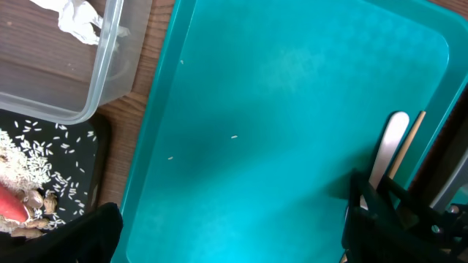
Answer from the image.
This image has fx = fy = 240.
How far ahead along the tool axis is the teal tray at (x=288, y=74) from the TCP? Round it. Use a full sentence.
Along where the gripper points, the separation between its tips and the teal tray at (x=288, y=74) is 18 centimeters.
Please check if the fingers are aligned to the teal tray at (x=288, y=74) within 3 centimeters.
no
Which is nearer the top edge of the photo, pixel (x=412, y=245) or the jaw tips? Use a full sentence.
The jaw tips are nearer the top of the photo than pixel (x=412, y=245).
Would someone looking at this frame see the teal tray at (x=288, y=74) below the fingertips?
No.
